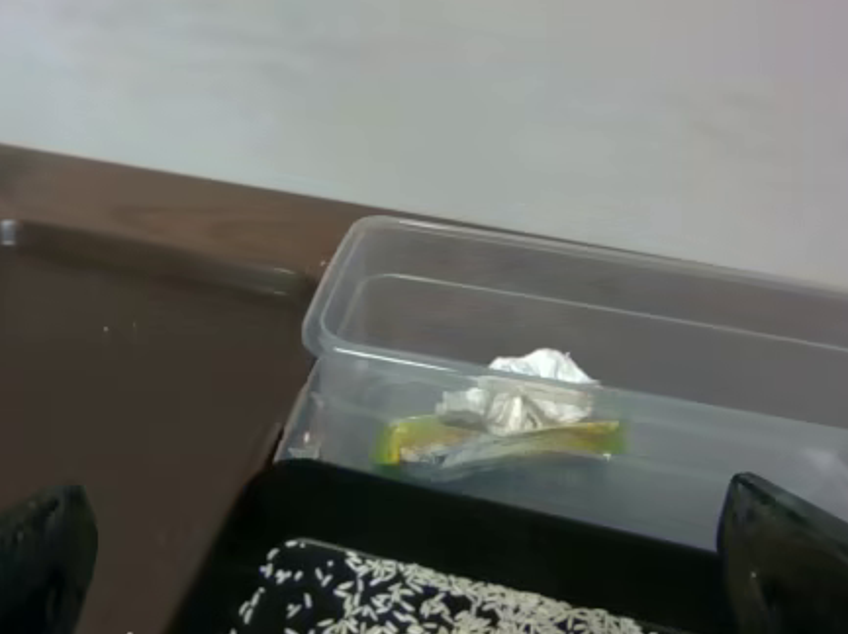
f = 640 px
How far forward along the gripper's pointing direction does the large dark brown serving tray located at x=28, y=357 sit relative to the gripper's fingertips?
0.250 m
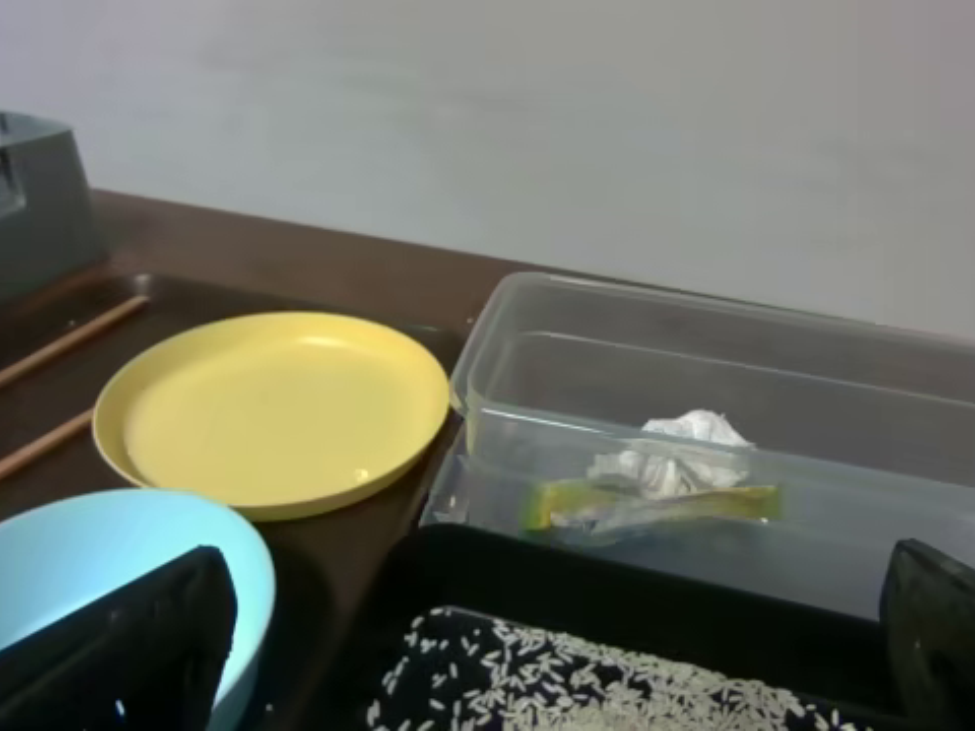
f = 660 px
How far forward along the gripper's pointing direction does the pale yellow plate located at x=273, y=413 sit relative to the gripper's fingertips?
0.259 m
